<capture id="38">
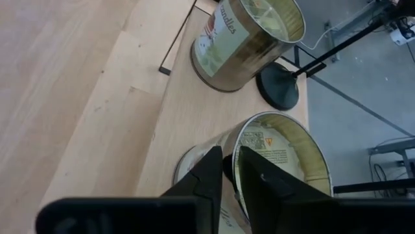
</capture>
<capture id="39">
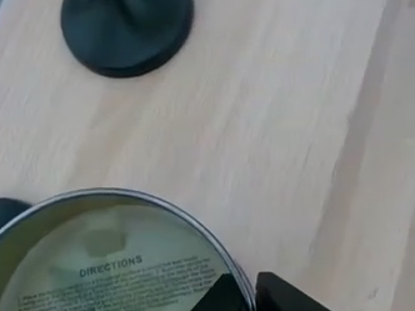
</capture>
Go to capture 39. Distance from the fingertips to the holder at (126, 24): 14.6 cm.
